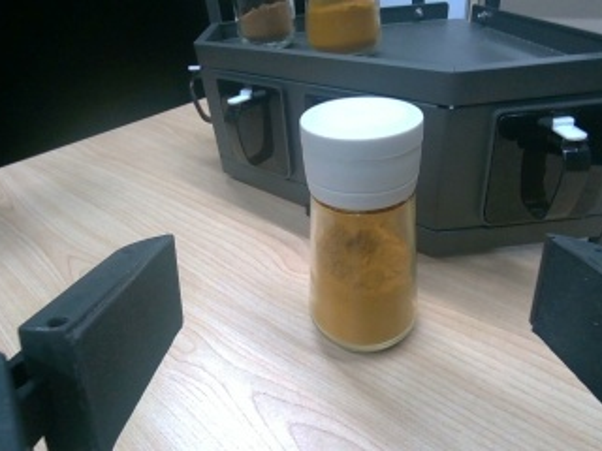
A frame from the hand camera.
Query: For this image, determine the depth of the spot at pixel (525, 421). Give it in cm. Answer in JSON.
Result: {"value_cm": 19.7}
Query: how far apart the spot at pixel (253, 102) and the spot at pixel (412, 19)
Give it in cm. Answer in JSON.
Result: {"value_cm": 26.0}
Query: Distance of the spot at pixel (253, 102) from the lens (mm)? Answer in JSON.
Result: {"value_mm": 342}
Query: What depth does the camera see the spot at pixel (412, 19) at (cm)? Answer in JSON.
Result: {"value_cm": 47.6}
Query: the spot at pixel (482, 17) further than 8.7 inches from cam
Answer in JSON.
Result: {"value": true}
